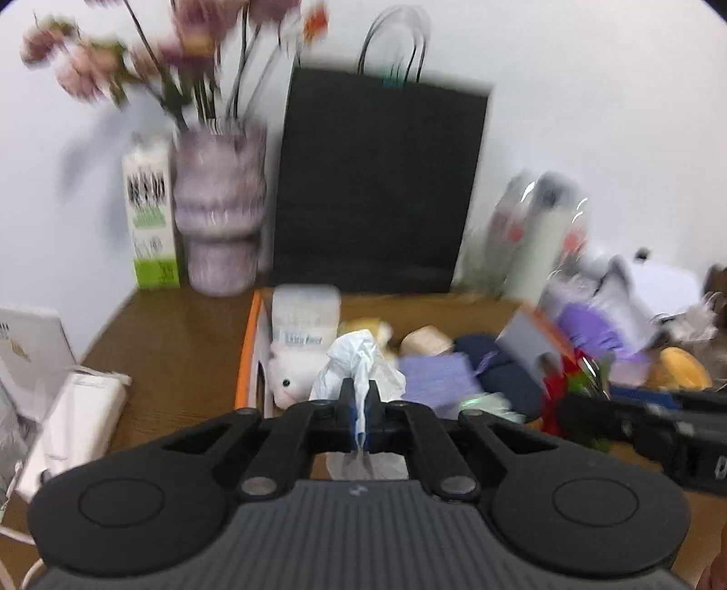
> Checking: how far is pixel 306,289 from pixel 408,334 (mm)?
Roughly 134 mm.
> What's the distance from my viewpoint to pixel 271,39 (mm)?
Pixel 271,39 sits about 373 mm away.
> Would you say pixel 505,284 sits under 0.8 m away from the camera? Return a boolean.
true
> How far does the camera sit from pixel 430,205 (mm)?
The depth is 427 mm.
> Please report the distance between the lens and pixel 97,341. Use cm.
Its depth is about 34.0 cm.
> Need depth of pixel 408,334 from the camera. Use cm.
Estimated at 39.6 cm.
